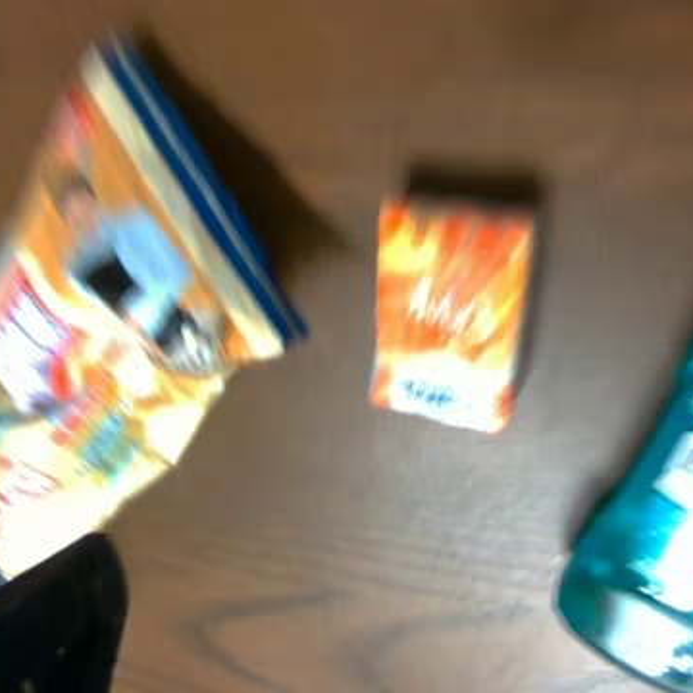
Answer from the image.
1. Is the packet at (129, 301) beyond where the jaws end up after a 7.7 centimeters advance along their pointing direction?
yes
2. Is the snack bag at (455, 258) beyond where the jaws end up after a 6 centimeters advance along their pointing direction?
yes
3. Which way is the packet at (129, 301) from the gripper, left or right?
left
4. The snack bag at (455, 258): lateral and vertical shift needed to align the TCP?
1.6 centimeters to the right, then 1.1 centimeters up
